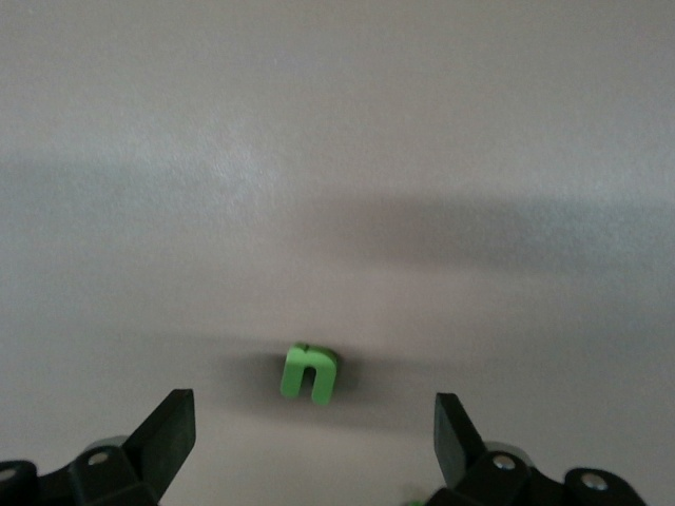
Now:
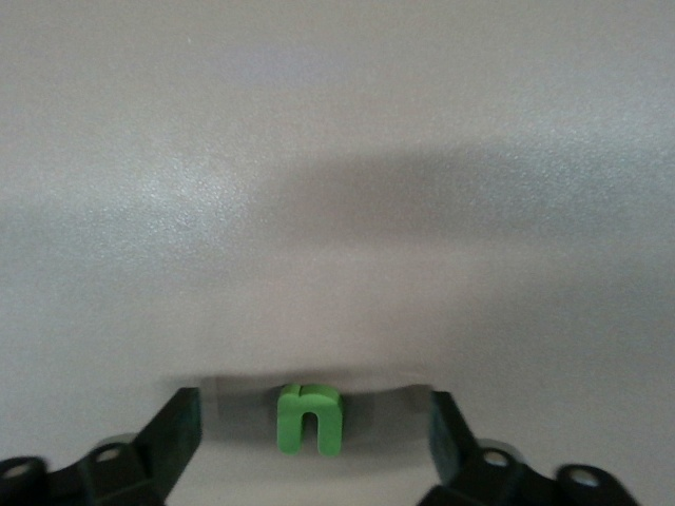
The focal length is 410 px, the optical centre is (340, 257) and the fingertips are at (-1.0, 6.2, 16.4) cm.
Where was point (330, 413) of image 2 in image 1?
[327, 370]
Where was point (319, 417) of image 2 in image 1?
[317, 372]
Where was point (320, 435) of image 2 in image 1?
[315, 387]
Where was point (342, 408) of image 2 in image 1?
[336, 367]
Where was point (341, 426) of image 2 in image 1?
[333, 381]
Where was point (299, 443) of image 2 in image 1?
[298, 389]
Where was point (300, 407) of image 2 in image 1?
[304, 361]
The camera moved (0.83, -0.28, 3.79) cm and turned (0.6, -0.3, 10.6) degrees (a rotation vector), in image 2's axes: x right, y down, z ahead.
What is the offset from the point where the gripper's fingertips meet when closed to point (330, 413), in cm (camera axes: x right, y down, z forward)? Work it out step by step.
In image 1: (327, 370)
Lens distortion: small
Without the rotation = (327, 370) rotated by (-0.6, 0.3, -10.6) degrees = (351, 375)
Parallax in y = 375 - 413 = -38 px
Pixels from centre = 375 - 257 = 118 px
Depth = (focal length · move down - pixels from centre · move ahead) / parallax = (410 · (-0.28) - 118 · 3.79) / (-38) = (-114.8 - 447.22) / (-38) = -562.02 / (-38) = 14.8 cm
Right of the camera = (x - centre x) · depth / focal length = (330 - 340) · 14.8 / 410 = -0.4 cm
Down from the camera = (y - centre y) · depth / focal length = (413 - 257) · 14.8 / 410 = 5.6 cm
From the fingertips = (right, down, depth) - fingertips = (-0.4, 5.6, 14.8) - (-1.0, 6.2, 16.4) = (0.6, -0.6, -1.6) cm
Between the fingers? yes
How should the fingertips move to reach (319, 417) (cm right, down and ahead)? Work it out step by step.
In image 1: (317, 372)
Lens distortion: small
Without the rotation = (317, 372) rotated by (-0.6, 0.3, -10.6) degrees = (341, 379)
Parallax in y = 379 - 417 = -38 px
Pixels from centre = 379 - 257 = 122 px
Depth = (focal length · move down - pixels from centre · move ahead) / parallax = (410 · (-0.28) - 122 · 3.79) / (-38) = (-114.8 - 462.38) / (-38) = -577.18 / (-38) = 15.2 cm
Right of the camera = (x - centre x) · depth / focal length = (319 - 340) · 15.2 / 410 = -0.8 cm
Down from the camera = (y - centre y) · depth / focal length = (417 - 257) · 15.2 / 410 = 5.9 cm
From the fingertips = (right, down, depth) - fingertips = (-0.8, 5.9, 15.2) - (-1.0, 6.2, 16.4) = (0.2, -0.3, -1.2) cm
Between the fingers? yes
